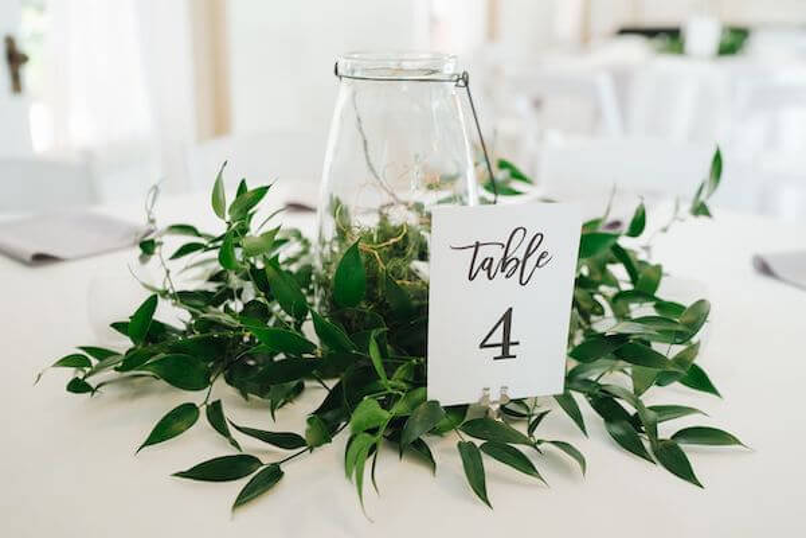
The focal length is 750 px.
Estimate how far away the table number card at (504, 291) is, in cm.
53.7
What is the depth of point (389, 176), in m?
0.626
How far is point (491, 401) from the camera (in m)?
0.560
